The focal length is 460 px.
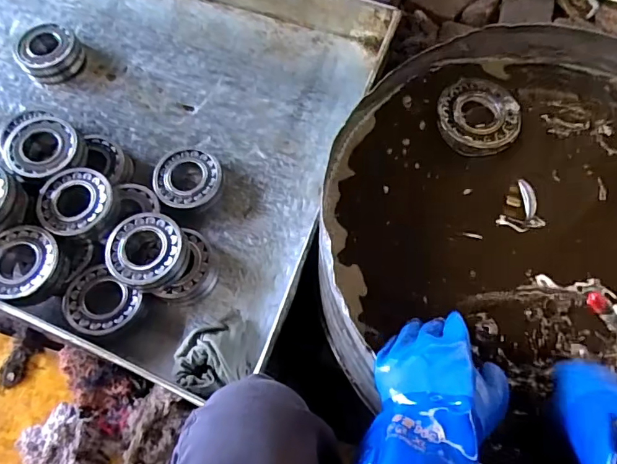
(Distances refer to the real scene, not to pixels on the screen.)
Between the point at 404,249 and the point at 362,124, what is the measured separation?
0.178m

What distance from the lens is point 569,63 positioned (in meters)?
0.667

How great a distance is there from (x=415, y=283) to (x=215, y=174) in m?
0.376

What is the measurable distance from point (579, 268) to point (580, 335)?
91 mm

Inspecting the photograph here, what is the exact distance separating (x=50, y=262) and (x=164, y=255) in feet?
0.525

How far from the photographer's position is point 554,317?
1.736 feet

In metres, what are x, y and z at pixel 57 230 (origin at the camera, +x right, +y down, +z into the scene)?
(-0.367, -0.002, 0.681)

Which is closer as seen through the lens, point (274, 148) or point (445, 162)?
point (445, 162)

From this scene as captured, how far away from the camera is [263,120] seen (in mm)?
835

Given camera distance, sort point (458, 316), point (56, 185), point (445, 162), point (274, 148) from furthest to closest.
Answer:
point (274, 148)
point (56, 185)
point (445, 162)
point (458, 316)

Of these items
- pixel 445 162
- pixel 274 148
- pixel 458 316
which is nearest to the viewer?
pixel 458 316

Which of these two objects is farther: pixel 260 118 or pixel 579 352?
pixel 260 118

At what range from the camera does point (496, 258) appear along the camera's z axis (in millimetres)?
560

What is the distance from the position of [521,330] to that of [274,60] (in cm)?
62.9

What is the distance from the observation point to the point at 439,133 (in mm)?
628

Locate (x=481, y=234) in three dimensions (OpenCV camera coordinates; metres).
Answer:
(0.215, 0.003, 0.577)

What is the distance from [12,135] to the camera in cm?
71.4

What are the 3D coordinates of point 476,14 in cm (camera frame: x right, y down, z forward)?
(36.8, -47.6, 101.7)

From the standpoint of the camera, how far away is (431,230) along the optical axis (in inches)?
22.72

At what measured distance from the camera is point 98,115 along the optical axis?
0.826 m

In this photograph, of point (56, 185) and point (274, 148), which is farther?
point (274, 148)

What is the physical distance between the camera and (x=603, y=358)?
0.512 meters

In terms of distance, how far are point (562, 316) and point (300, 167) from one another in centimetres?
45.8
